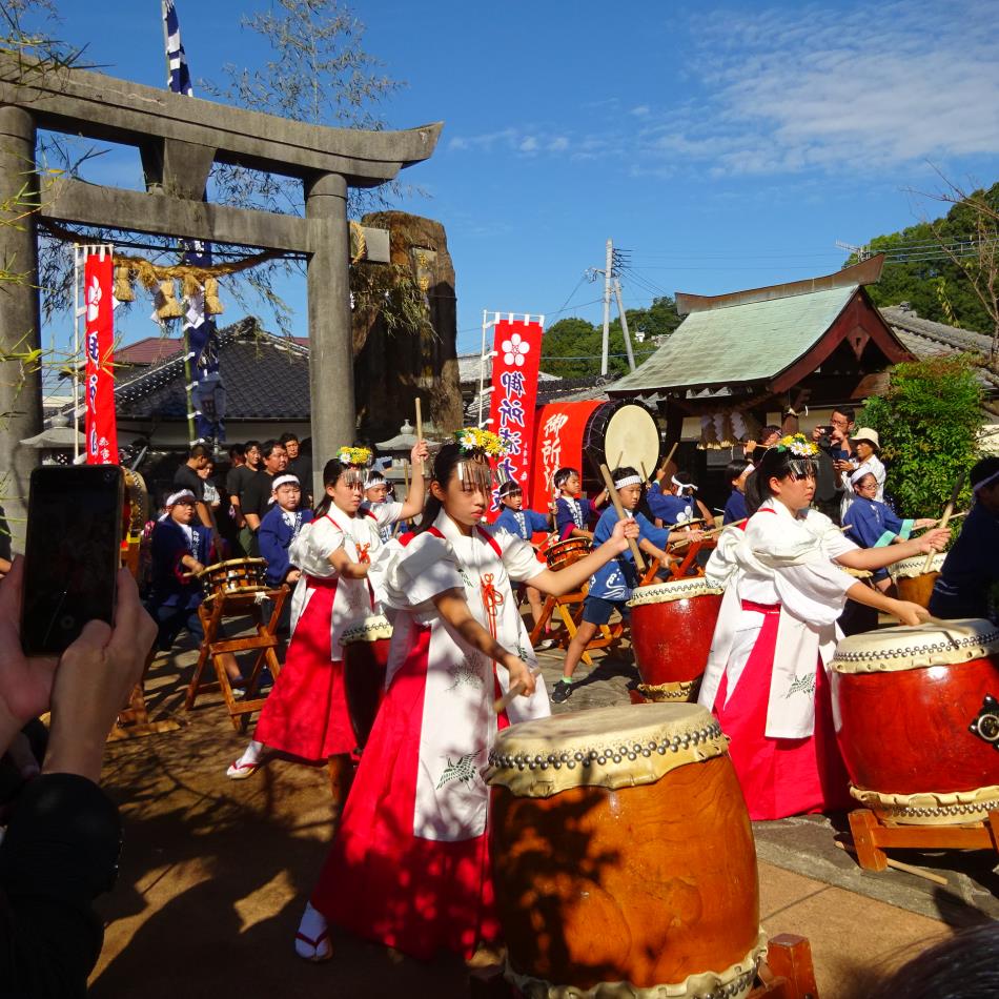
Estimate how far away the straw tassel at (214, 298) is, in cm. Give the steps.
Endpoints: (208, 278), (215, 315)
True size ≈ 37.6 cm
Apparent size = √((215 - 208)² + (315 - 278)²) = 38 px
Focal length ≈ 940 px
Depth = focal length · true size / apparent size = 940 · 37.6 / 38 = 930.1 cm
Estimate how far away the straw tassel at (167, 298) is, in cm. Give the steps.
Endpoints: (169, 280), (169, 320)
True size ≈ 39.0 cm
Apparent size = 320 - 280 = 40 px
Depth = focal length · true size / apparent size = 940 · 39.0 / 40 = 916.5 cm
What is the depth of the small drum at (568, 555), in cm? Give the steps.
Endpoints: (545, 561), (591, 542)
True size ≈ 40.4 cm
Apparent size = √((591 - 545)² + (561 - 542)²) = 50 px
Depth = focal length · true size / apparent size = 940 · 40.4 / 50 = 759.5 cm
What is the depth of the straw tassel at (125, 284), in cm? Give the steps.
Endpoints: (119, 266), (126, 303)
True size ≈ 33.9 cm
Apparent size = √((126 - 119)² + (303 - 266)²) = 38 px
Depth = focal length · true size / apparent size = 940 · 33.9 / 38 = 838.6 cm
